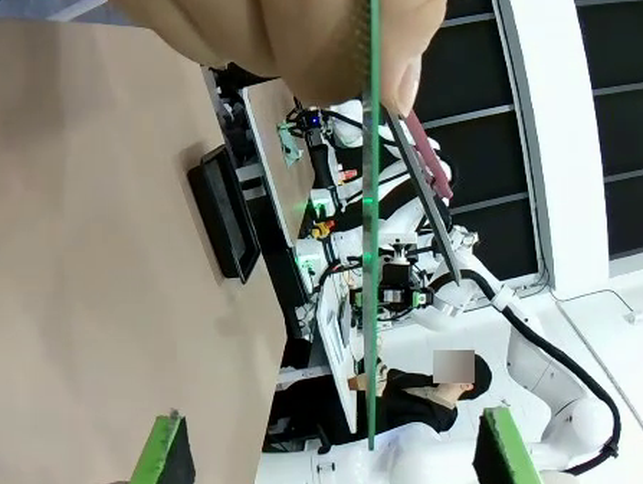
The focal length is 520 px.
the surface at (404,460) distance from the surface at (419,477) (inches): 1.6
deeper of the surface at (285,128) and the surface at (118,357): surface at (285,128)
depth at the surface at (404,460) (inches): 33.9
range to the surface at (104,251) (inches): 17.2
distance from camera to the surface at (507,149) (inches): 181.4
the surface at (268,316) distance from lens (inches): 35.6
